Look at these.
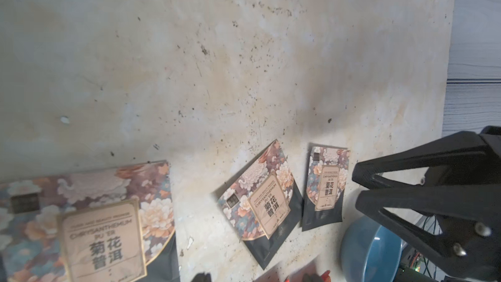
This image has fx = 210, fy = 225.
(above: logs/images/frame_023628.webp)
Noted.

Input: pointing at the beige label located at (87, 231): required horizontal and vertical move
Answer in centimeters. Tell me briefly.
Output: Roughly 9.3 cm to the left and 0.1 cm up.
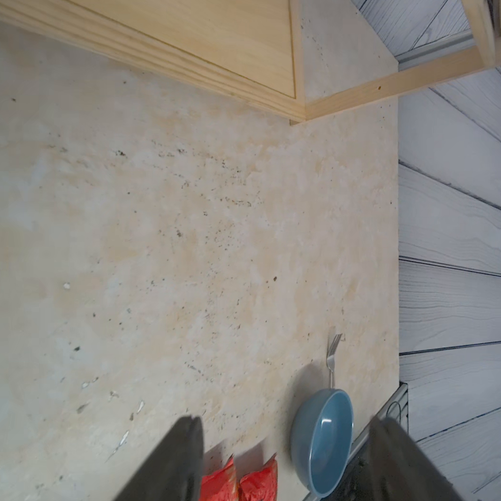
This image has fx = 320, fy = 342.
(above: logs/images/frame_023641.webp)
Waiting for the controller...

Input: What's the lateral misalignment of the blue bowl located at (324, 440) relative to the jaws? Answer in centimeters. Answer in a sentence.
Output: I'd say 6.3 cm to the right.
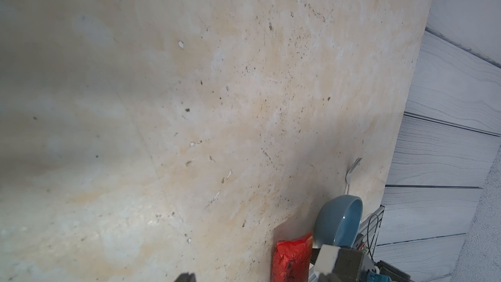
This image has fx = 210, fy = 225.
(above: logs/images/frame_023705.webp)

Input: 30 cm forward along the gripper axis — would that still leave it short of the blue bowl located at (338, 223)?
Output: Nope.
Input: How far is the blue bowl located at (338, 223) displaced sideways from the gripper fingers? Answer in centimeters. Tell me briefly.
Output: Close to 13.3 cm to the right.
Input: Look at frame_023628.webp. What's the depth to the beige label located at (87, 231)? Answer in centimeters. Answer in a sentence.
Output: It's about 11.9 cm away.
